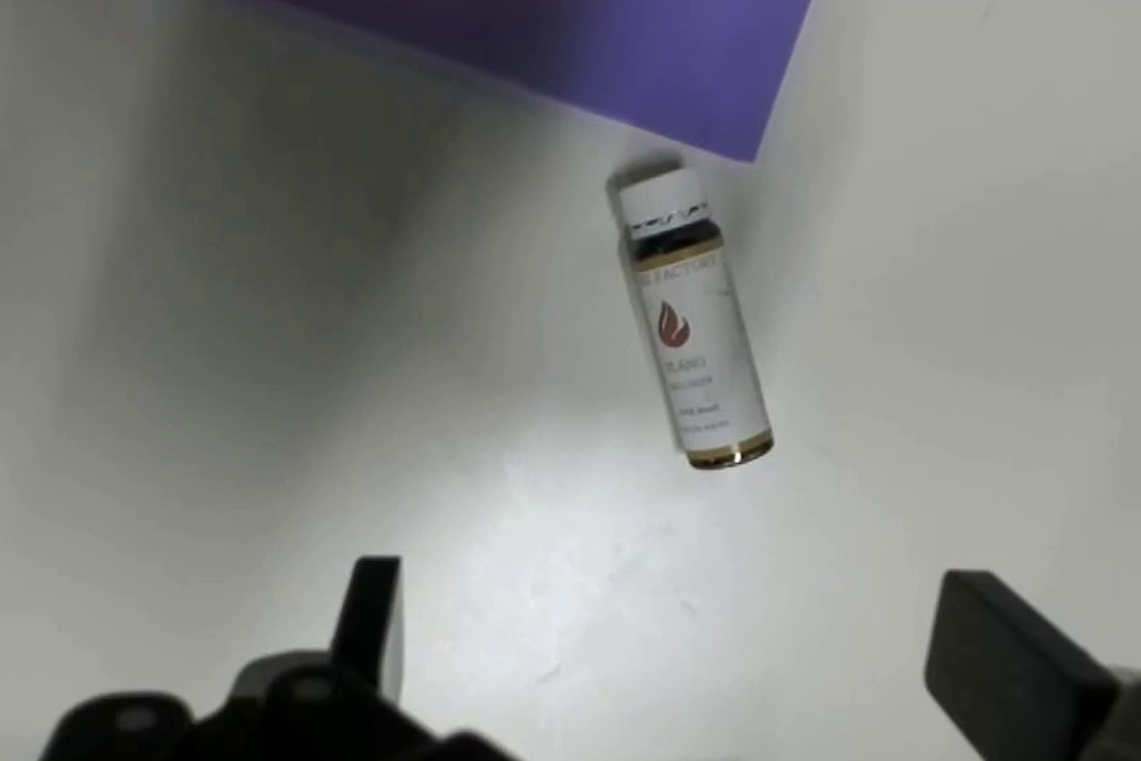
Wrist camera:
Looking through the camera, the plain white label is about 26.0 cm away.
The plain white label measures 2.3 cm across.
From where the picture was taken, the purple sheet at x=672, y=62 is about 26.5 cm away.
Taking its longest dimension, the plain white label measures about 5.0 cm.
